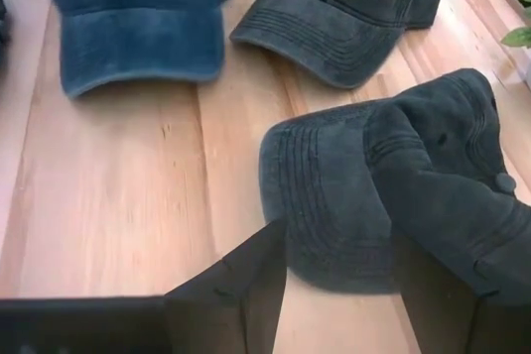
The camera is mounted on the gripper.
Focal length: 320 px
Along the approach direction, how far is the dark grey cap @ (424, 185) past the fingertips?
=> Approx. 95 millimeters.
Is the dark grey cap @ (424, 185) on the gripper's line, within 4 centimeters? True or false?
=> False.
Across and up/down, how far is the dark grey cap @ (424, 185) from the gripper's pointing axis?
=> 61 millimeters to the right, then 22 millimeters down.
